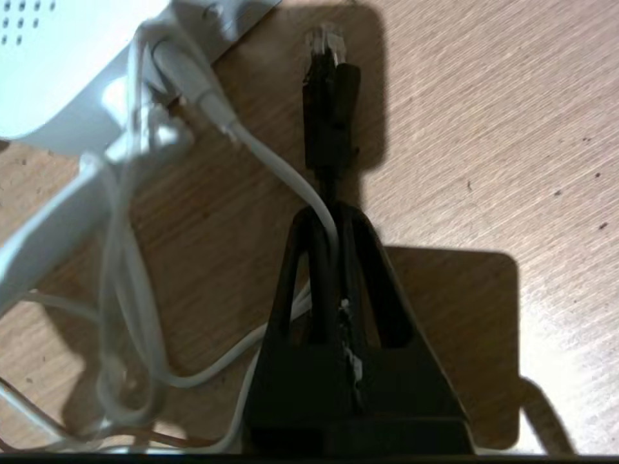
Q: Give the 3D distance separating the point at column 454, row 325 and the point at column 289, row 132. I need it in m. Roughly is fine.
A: approximately 0.08 metres
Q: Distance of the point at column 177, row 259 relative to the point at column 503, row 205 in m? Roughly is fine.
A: approximately 0.10 metres
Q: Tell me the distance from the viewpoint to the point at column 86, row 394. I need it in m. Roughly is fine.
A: approximately 0.14 metres
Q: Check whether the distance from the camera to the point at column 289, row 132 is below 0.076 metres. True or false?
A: false
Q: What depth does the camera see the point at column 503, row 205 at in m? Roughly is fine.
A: approximately 0.13 metres
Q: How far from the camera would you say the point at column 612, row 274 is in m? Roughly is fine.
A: approximately 0.12 metres
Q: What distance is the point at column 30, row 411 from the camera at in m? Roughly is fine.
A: approximately 0.15 metres
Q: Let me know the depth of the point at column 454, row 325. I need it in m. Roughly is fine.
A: approximately 0.13 metres
